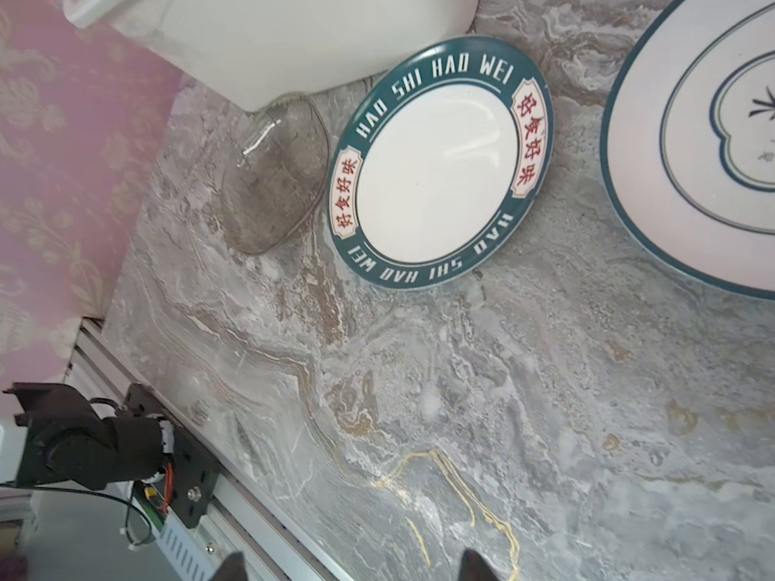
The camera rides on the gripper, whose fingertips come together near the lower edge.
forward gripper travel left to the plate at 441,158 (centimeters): 28.2
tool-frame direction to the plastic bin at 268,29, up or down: up
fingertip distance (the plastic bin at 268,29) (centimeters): 36.8
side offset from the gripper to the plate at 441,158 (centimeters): 7.3 right
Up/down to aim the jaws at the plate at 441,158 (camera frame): up
